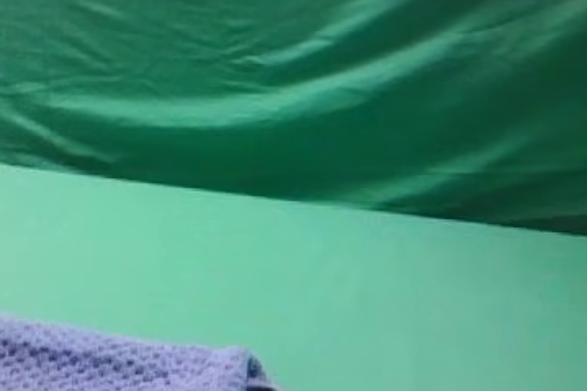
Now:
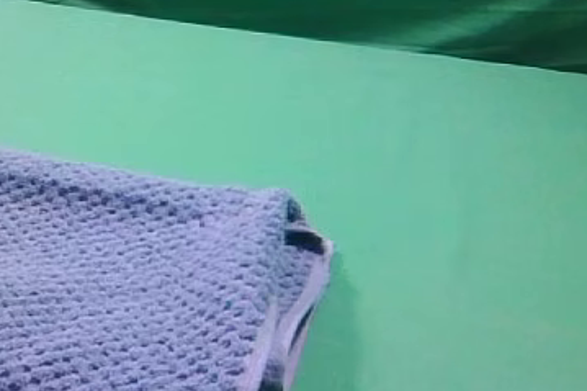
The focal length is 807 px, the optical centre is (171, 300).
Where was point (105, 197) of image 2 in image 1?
[74, 357]
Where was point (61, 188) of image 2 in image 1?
[32, 349]
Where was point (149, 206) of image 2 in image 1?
[116, 366]
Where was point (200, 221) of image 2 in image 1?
[165, 379]
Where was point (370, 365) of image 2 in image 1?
out of view
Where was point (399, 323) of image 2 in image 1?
out of view
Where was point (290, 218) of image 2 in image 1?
[250, 374]
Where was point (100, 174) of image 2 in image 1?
[70, 334]
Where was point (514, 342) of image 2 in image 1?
out of view
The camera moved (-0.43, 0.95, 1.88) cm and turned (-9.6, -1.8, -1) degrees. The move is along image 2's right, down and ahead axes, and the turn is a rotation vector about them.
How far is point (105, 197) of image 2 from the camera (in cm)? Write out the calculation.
Same point in image 1: (74, 357)
Lens distortion: small
Without the rotation = (74, 357) rotated by (9.6, 1.8, 1) degrees = (100, 220)
Shift in y = 220 - 197 = 23 px
Pixels from centre = 220 - 300 = -80 px
Depth = (focal length * move down - pixels from centre * move ahead) / shift = (807 * 0.95 - (-80) * 1.88) / 23 = (766.65 - (-150.4)) / 23 = 917.05 / 23 = 39.9 cm
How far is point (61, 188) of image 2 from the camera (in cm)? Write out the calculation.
Same point in image 1: (32, 349)
Lens distortion: small
Without the rotation = (32, 349) rotated by (9.6, 1.8, 1) degrees = (58, 211)
Shift in y = 211 - 188 = 23 px
Pixels from centre = 211 - 300 = -89 px
Depth = (focal length * move down - pixels from centre * move ahead) / shift = (807 * 0.95 - (-89) * 1.88) / 23 = (766.65 - (-167.32)) / 23 = 933.97 / 23 = 40.6 cm
